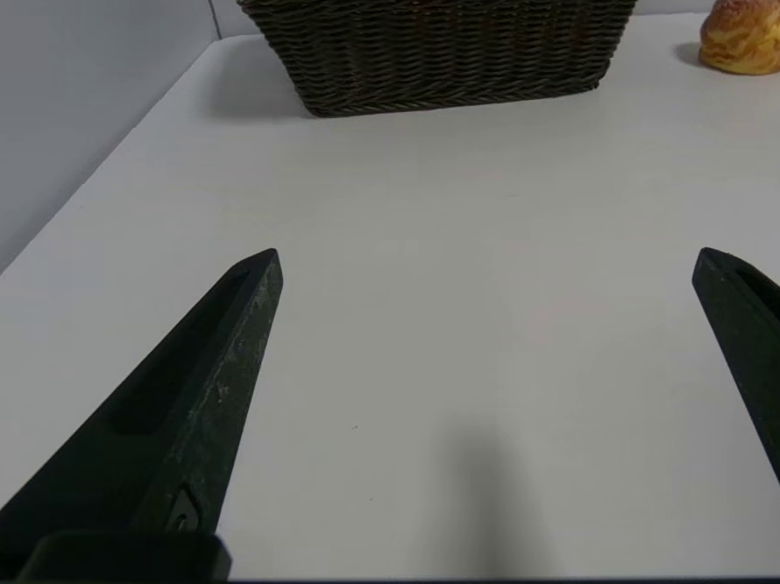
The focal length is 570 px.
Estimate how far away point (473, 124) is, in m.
0.409
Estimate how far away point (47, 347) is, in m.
0.269
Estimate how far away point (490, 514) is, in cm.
19.3
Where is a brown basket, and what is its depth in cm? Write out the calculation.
Position in the image: (403, 35)
Endpoints: (266, 38), (619, 38)
Apparent span = 619 - 266 = 353 px
Real span: about 24.1 cm
Depth = focal length * real span / apparent span = 570 * 24.1 / 353 = 38.9 cm
